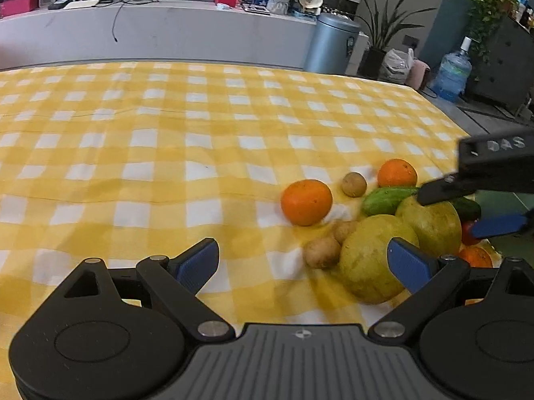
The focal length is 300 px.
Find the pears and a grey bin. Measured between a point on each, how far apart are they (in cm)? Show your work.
Pears: pixel (434, 224), depth: about 22.2 cm
Grey bin: pixel (331, 43), depth: about 156.6 cm
Difference across the image: about 74.7 cm
Depth difference = 156.6 - 22.2 = 134.4 cm
Distance = sqrt(difference across the image^2 + depth difference^2) = sqrt(74.7^2 + 134.4^2) = 153.8 cm
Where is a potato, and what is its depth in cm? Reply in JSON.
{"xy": [322, 253], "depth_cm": 21.8}
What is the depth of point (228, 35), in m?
1.535
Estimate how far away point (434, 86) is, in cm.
234.1
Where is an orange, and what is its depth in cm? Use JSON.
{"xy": [306, 202], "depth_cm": 25.1}
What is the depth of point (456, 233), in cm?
22.3
